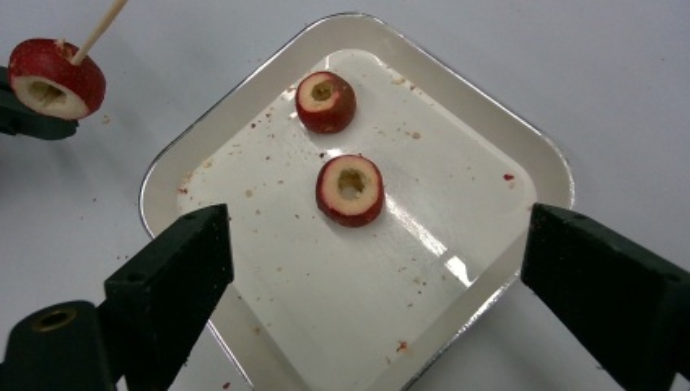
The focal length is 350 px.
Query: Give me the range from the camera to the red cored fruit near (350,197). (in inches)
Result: 5.8 in
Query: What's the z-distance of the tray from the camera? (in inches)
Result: 5.9 in
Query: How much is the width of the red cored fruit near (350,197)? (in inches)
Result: 1.1 in
